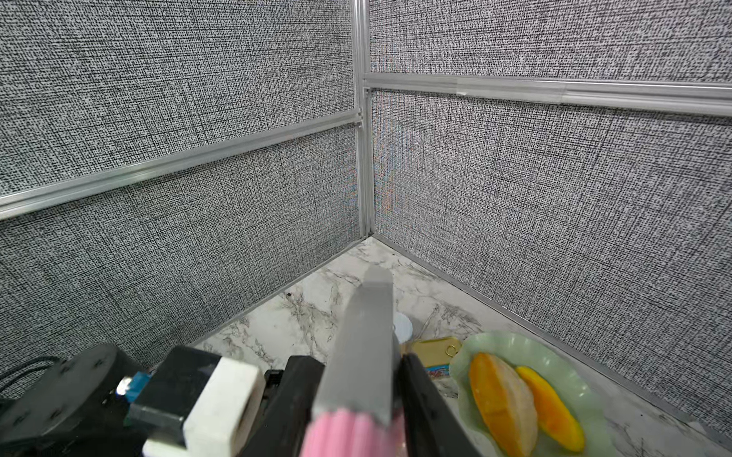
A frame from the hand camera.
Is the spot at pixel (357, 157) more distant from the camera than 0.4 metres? yes
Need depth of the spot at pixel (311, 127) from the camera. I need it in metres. 0.688 metres
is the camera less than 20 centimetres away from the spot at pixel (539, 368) no
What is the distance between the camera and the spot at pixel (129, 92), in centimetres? 44.2 centimetres
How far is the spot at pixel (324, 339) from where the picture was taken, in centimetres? 62.3 centimetres
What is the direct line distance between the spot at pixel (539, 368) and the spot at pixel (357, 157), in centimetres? 67.3 centimetres
